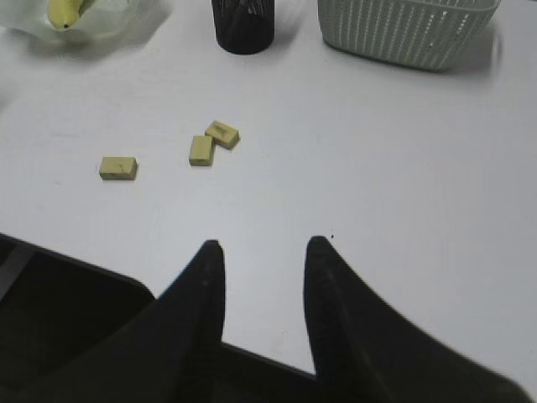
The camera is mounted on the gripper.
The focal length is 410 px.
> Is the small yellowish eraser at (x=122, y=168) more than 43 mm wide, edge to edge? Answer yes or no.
No
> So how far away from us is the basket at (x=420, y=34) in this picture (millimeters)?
Around 436 mm
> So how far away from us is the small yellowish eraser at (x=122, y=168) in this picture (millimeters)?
Around 392 mm
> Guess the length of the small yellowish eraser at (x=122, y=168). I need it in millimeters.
Around 34 mm
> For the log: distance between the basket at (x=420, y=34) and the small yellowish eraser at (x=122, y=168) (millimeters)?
Around 334 mm
